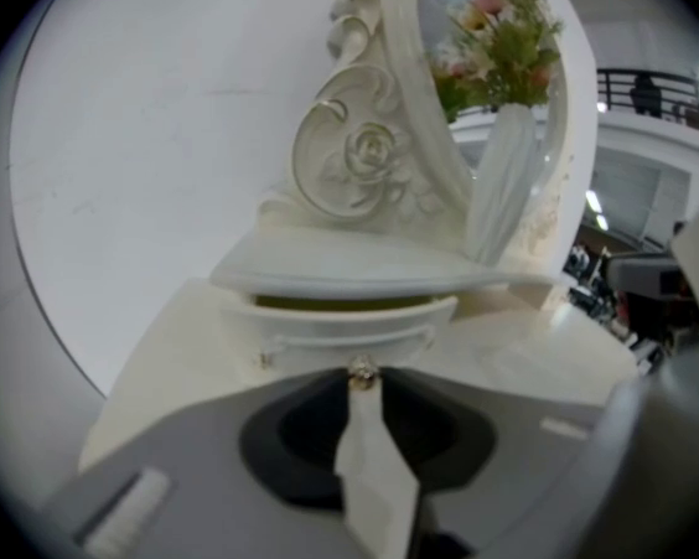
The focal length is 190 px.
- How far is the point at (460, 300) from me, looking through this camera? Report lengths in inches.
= 12.0
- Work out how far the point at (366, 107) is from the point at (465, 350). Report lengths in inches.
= 12.2
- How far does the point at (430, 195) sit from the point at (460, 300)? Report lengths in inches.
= 7.6
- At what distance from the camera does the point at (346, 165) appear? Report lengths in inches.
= 7.2
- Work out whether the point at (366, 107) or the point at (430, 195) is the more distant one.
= point at (430, 195)
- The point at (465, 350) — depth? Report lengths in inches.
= 7.9
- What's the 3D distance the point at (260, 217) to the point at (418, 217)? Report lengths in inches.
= 8.1
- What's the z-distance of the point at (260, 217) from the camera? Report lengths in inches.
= 7.9
